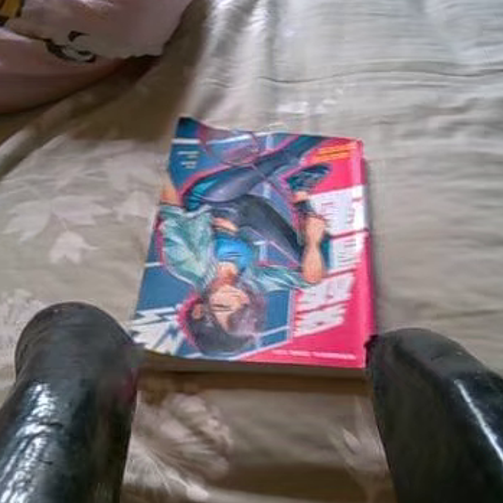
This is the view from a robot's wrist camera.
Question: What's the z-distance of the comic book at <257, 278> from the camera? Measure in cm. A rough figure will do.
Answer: 39

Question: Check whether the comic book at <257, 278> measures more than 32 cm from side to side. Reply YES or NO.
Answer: NO

